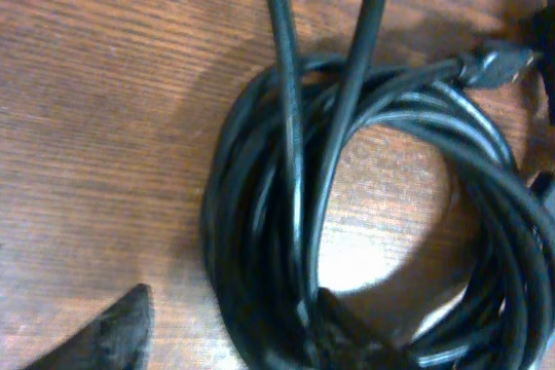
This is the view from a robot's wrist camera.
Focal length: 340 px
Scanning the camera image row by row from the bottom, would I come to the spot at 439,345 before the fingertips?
yes
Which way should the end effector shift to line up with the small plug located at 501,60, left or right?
right
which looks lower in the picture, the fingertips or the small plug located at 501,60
the fingertips
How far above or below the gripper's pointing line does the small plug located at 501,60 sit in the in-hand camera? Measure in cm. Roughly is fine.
6 cm up
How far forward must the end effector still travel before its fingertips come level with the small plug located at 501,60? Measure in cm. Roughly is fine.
4 cm
